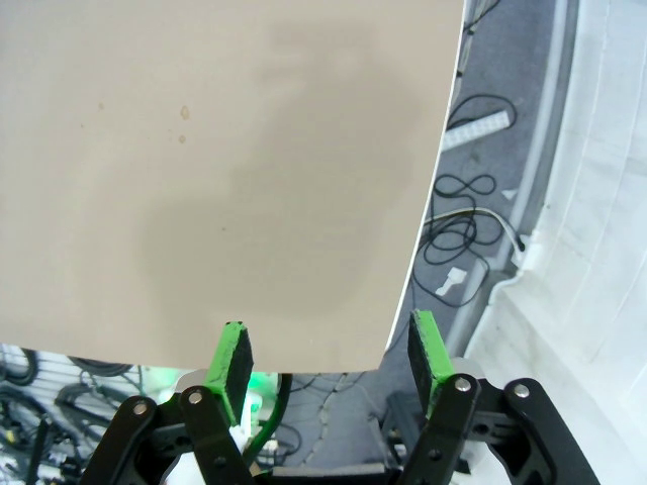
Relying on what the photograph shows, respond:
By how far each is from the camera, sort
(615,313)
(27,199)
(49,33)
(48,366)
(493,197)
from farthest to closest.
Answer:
(493,197)
(615,313)
(48,366)
(27,199)
(49,33)

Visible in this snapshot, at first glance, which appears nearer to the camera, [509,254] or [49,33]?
[49,33]

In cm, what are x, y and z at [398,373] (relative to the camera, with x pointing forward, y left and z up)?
(172.6, -37.0, -61.4)

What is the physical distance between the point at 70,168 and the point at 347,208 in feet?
0.855

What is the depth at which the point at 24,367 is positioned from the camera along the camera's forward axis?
526mm

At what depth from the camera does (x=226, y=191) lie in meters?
0.306

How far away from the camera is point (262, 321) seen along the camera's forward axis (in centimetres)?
37.5

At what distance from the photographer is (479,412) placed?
0.293 ft

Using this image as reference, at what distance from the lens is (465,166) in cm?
134.5

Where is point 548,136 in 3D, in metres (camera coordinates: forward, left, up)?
(1.239, -0.904, 0.455)

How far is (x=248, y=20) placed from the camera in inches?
9.58

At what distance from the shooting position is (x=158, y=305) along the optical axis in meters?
0.348

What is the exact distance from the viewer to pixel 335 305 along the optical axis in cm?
37.9

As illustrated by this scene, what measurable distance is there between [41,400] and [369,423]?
5.487 feet

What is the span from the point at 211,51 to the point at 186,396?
257 millimetres

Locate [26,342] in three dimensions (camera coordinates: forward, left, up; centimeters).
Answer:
(34.6, 37.9, -11.8)

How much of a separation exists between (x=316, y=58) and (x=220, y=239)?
7.07 inches

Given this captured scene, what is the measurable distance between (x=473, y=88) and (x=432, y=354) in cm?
134.6

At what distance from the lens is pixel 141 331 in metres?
0.361

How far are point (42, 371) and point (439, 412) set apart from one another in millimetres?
766

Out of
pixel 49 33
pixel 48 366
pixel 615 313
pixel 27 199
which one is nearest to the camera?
pixel 49 33

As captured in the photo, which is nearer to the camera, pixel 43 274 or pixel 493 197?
pixel 43 274
